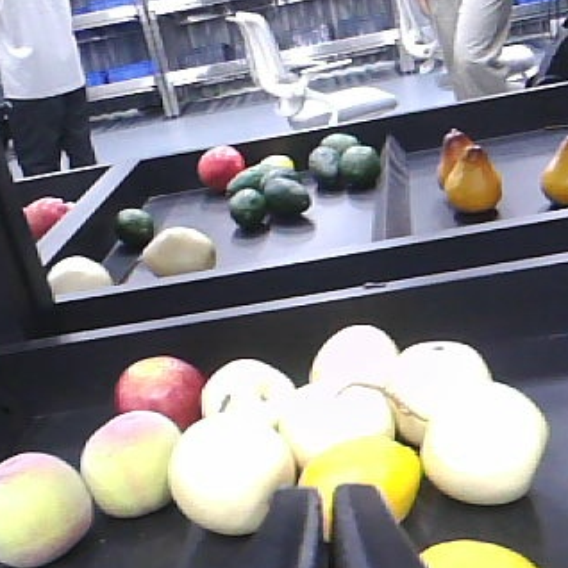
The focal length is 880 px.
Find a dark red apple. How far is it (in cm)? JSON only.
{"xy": [222, 161], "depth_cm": 150.2}
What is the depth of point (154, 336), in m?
0.822
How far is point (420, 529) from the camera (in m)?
0.582
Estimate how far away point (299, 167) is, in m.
1.566
